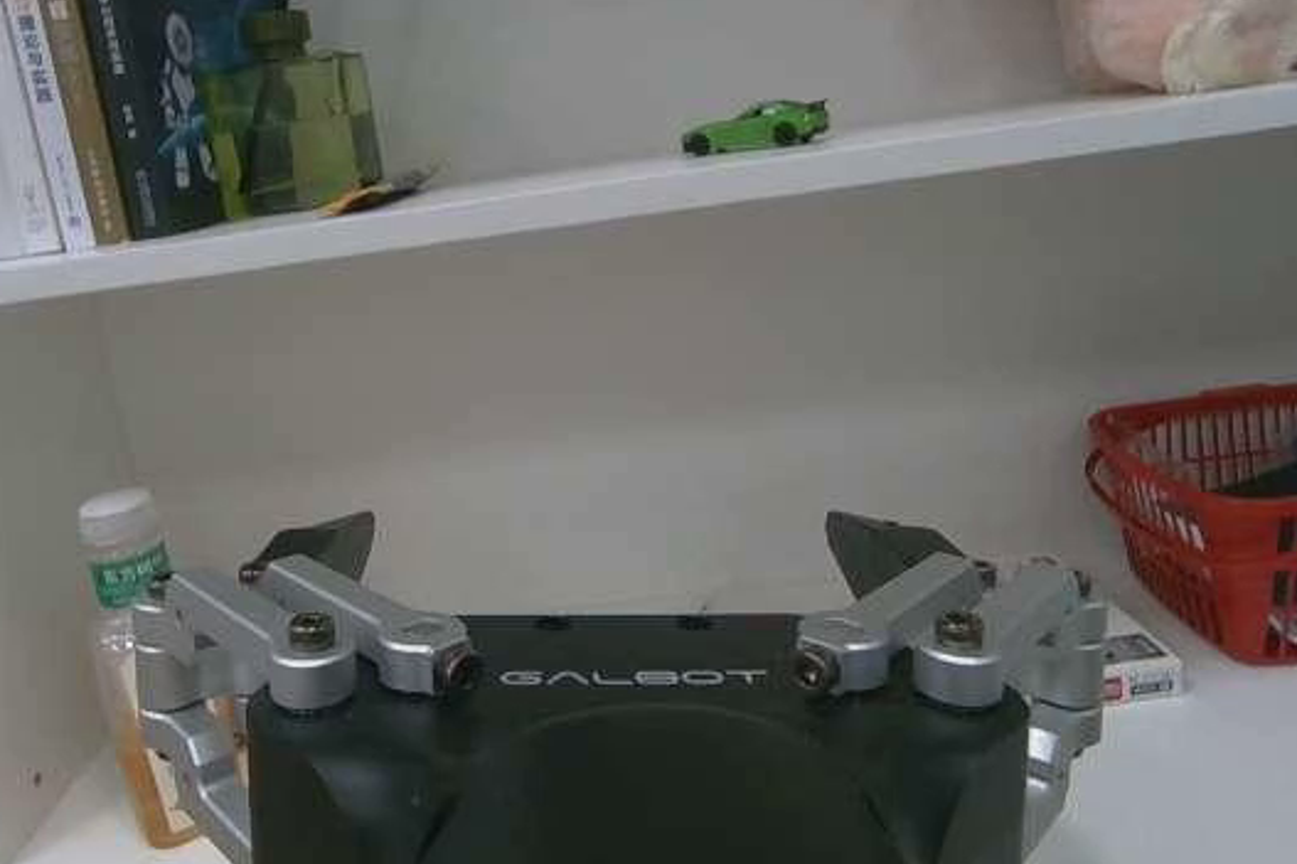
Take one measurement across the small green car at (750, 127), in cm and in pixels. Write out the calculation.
Real span ≈ 7.9 cm
Edges: (683, 135), (828, 119)
Span in pixels = sqrt((828 - 683)^2 + (135 - 119)^2) = 146 px
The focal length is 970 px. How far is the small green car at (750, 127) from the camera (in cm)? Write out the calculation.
Distance = focal length * real span / span in pixels = 970 * 7.9 / 146 = 52.5 cm
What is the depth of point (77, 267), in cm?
47.9
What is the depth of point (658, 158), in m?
0.60
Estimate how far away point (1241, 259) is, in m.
0.69
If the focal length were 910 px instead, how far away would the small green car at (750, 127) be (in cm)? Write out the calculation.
Distance = focal length * real span / span in pixels = 910 * 7.9 / 146 = 49.2 cm
